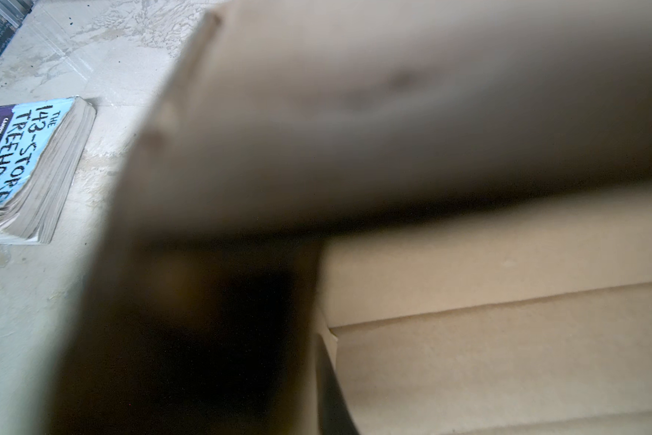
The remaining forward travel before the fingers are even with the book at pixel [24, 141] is sixteen centimetres.
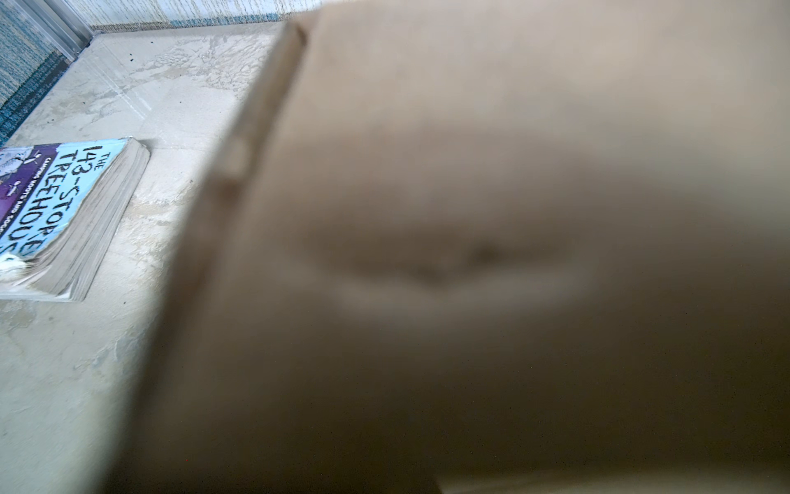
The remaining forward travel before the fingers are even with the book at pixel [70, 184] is fifteen centimetres.
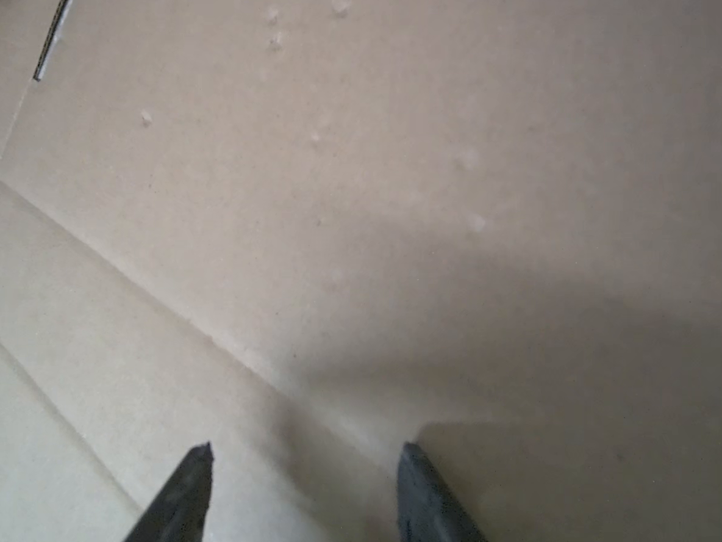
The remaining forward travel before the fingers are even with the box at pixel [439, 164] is four centimetres.
